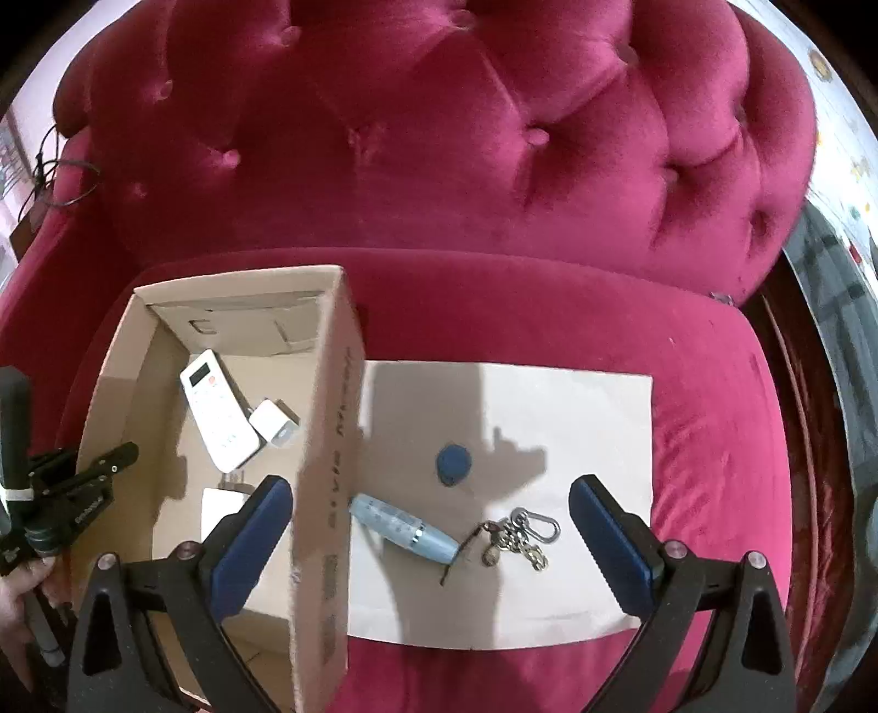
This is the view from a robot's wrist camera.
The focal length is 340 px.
Is the sofa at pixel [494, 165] nearer to the camera than the keychain, or the other way round?
Answer:
the keychain
Tell me the width of the blue tag in the real world. Report lengths in m.
Answer:
0.031 meters
As seen in the photo, which lies farther from the camera: the tube or the sheet?
Answer:
the sheet
how far apart the blue tag at pixel [452, 464] and the sofa
Report lengths in m.
Answer:
0.294 meters
I want to know how far the blue tag is from the camera. Report lengths in m.
Answer:
0.264 meters
